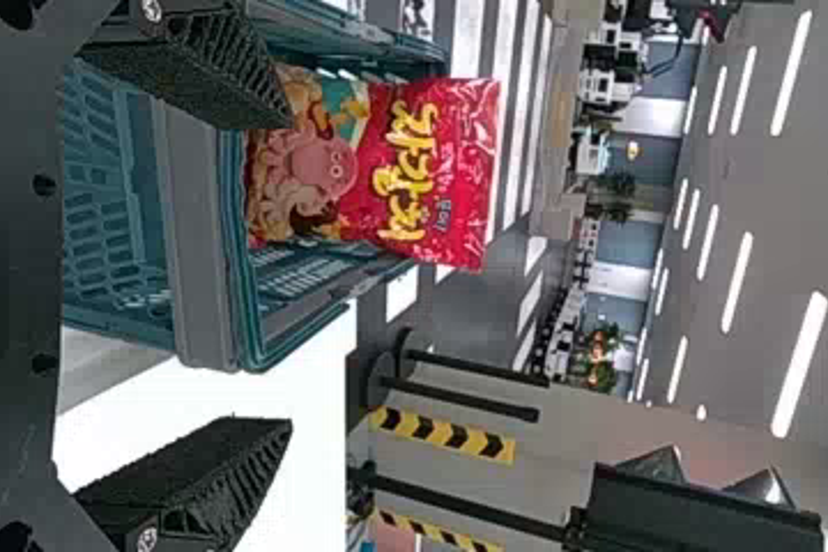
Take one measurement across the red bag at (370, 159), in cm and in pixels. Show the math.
Real size ≈ 13.7 cm
Opposite edges: (362, 237), (379, 86)
Apparent size = sqrt((379 - 362)^2 + (237 - 86)^2) = 152 px
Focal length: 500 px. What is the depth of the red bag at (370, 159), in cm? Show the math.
Depth = focal length * real size / apparent size = 500 * 13.7 / 152 = 45.1 cm
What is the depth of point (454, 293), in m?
3.88
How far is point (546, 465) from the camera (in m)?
2.52
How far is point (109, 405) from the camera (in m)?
0.33
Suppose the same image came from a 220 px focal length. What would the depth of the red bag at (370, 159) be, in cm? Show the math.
Depth = focal length * real size / apparent size = 220 * 13.7 / 152 = 19.8 cm
